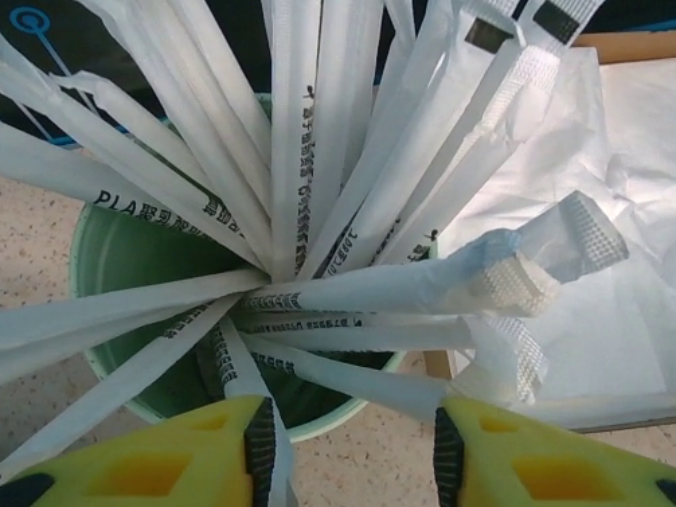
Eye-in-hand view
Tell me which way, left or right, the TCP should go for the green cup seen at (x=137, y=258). Left, judging by the image.
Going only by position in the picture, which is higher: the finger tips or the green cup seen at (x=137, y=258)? In the picture, the green cup seen at (x=137, y=258) appears higher than the finger tips.
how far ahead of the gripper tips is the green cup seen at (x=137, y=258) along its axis About 88 mm along the axis.
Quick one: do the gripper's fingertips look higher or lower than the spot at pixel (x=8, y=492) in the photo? The gripper's fingertips are higher in the photo.
